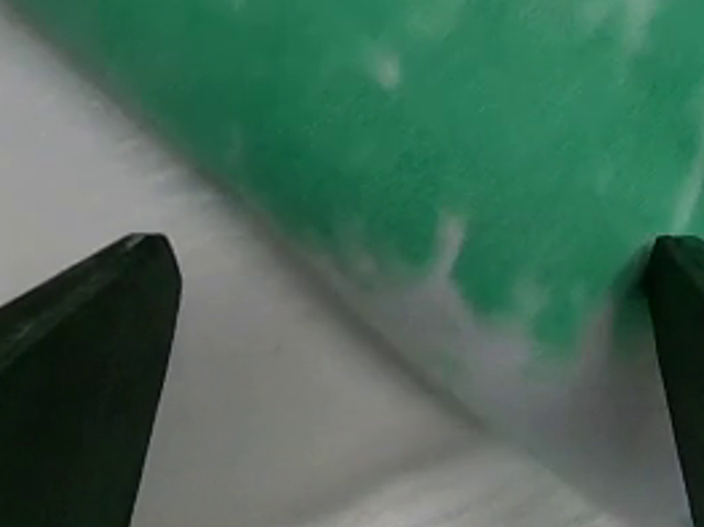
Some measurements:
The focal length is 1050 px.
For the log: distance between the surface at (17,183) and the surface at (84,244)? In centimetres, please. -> roughly 1.3 cm
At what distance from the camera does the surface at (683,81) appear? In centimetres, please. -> 14.1 cm from the camera.
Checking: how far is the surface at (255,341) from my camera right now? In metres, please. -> The camera is 0.163 m from the surface at (255,341).
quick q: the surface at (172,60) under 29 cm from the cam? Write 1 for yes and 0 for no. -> 1
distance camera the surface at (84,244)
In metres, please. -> 0.158 m or so.
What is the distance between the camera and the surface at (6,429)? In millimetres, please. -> I'd say 102 mm.
